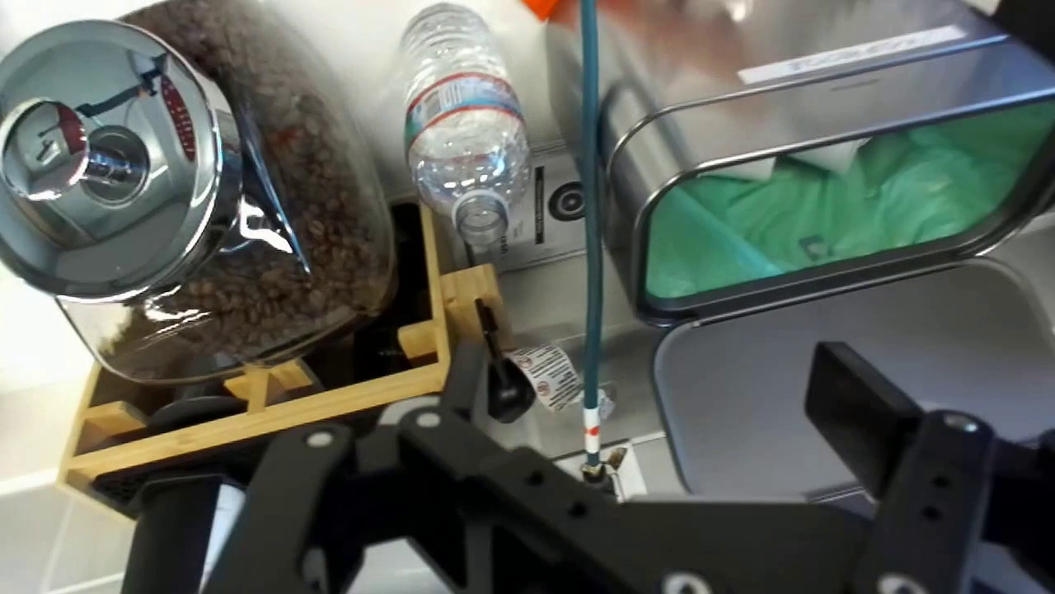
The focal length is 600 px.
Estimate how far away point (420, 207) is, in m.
0.495
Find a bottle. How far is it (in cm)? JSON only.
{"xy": [466, 137], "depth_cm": 32.8}
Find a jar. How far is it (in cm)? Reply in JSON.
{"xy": [195, 223], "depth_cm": 27.1}
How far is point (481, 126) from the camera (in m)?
0.328
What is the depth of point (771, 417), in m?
0.409
